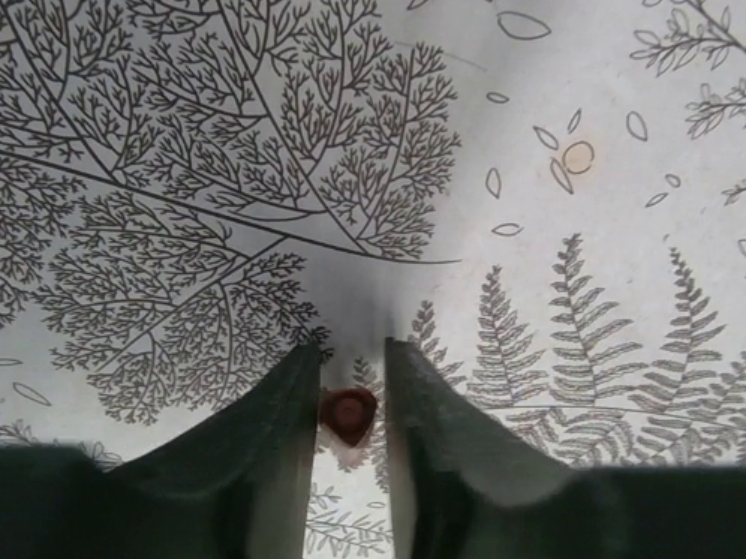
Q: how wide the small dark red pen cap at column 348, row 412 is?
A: 13 millimetres
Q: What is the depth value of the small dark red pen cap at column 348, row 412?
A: 152 millimetres
